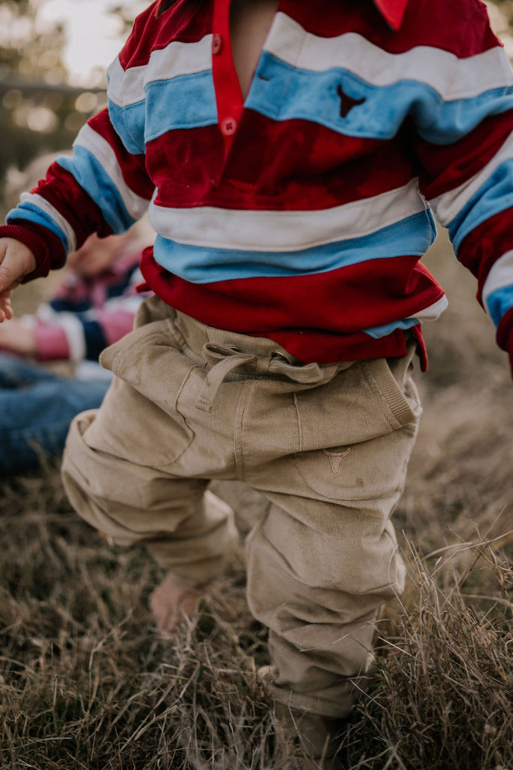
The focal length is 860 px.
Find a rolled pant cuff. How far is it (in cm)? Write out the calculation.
Position in the image: (318, 701)
Opposite edges: (275, 701), (357, 699)
Apparent span = √((357 - 275)² + (701 - 699)²) = 82 px
Actual span ≈ 7.5 cm
Distance from the camera = focal length × actual span / apparent span = 860 × 7.5 / 82 = 78.7 cm
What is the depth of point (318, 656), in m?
0.78
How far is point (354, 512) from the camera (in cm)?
75.8
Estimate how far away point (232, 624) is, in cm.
92.6
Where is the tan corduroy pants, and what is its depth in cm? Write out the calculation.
Position in the image: (279, 455)
Opposite edges: (125, 338), (374, 621)
Apparent span = √((374 - 125)² + (621 - 338)²) = 377 px
Actual span ≈ 34.0 cm
Distance from the camera = focal length × actual span / apparent span = 860 × 34.0 / 377 = 77.6 cm
